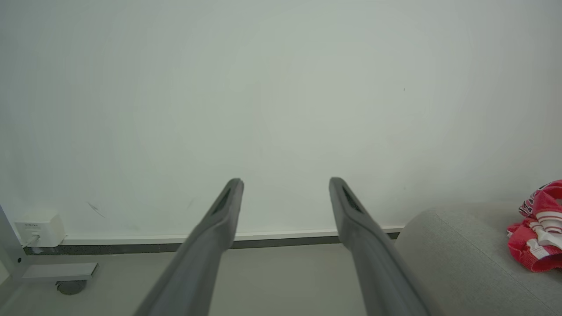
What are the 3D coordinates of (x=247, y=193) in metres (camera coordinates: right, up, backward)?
(-0.108, -0.083, -0.686)

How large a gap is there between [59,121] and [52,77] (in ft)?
0.333

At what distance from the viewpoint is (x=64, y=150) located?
1.714 feet

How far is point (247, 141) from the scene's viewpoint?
2.004ft

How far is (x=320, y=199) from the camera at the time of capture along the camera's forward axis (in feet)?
2.485

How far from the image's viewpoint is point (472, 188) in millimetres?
888

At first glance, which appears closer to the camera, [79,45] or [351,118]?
[79,45]

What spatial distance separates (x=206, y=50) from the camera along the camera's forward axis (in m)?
0.494

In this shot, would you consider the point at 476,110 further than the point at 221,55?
Yes

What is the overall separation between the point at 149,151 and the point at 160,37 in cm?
28.0

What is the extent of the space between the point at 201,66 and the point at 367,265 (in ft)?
1.842

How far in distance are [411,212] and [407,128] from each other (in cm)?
38.6

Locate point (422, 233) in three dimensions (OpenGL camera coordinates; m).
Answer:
(0.369, -0.172, -0.553)

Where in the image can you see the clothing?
(538, 237)

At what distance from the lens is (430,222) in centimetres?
55.1

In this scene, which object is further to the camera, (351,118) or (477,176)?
(477,176)

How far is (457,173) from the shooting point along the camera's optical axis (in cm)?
83.3

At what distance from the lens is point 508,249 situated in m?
0.421

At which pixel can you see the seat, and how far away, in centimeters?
(456,259), 46.1 centimeters
